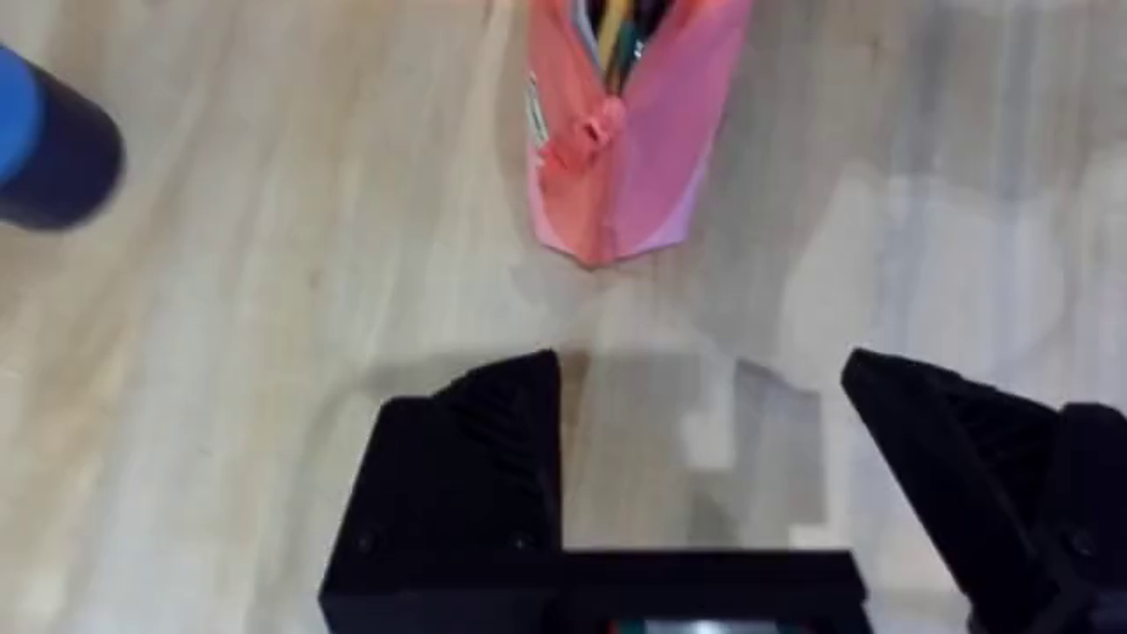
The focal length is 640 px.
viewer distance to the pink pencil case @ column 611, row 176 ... 0.257 metres.
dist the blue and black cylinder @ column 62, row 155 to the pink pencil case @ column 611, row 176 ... 0.259 metres.
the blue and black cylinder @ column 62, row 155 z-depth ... 0.301 metres.
